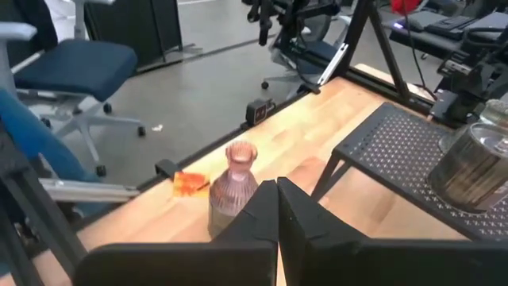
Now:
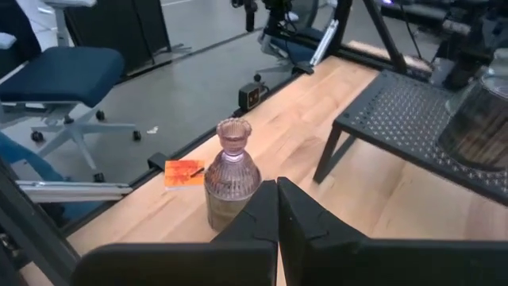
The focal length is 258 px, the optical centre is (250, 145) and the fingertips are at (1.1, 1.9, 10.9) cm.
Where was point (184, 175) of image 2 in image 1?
[191, 187]
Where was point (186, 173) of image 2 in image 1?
[193, 186]
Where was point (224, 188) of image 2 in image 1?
[227, 203]
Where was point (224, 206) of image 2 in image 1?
[225, 219]
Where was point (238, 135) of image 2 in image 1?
[245, 158]
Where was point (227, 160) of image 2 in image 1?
[232, 179]
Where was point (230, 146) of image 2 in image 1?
[237, 167]
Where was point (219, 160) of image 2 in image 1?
[225, 178]
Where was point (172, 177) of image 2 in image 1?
[180, 188]
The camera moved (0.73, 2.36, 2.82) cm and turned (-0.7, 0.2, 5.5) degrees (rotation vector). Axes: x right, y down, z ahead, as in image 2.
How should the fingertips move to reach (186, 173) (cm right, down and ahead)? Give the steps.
Same point in image 1: (193, 186)
Lens distortion: small
Corrected for the turn = (193, 186) rotated by (0.7, -0.2, -5.5) degrees = (196, 188)
Disparity in y = 188 - 173 = 15 px
Pixels from centre = 188 - 145 = 43 px
Depth = (focal length · move down - pixels from centre · move ahead) / disparity = (258 · 2.36 - 43 · 2.82) / 15 = (608.88 - 121.26) / 15 = 487.62 / 15 = 32.5 cm
Right of the camera ≈ -8.2 cm
Down from the camera ≈ 3.6 cm
From the fingertips = (right, down, depth) - fingertips = (-8.2, 3.6, 32.5) - (1.1, 1.9, 10.9) = (-9.3, 1.7, 21.6) cm
Between the fingers? no
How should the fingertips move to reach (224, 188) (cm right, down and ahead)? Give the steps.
Same point in image 1: (227, 203)
Lens distortion: small
Corrected for the turn = (227, 203) rotated by (0.7, -0.2, -5.5) degrees = (232, 202)
Disparity in y = 202 - 188 = 14 px
Pixels from centre = 202 - 145 = 57 px
Depth = (focal length · move down - pixels from centre · move ahead) / disparity = (258 · 2.36 - 57 · 2.82) / 14 = (608.88 - 160.74) / 14 = 448.14 / 14 = 32.0 cm
Right of the camera = (x - centre x) · depth / focal length = (224 - 250) · 32.0 / 258 = -3.2 cm
Down from the camera = (y - centre y) · depth / focal length = (188 - 145) · 32.0 / 258 = 5.3 cm
From the fingertips = (right, down, depth) - fingertips = (-3.2, 5.3, 32.0) - (1.1, 1.9, 10.9) = (-4.3, 3.4, 21.1) cm
Between the fingers? no
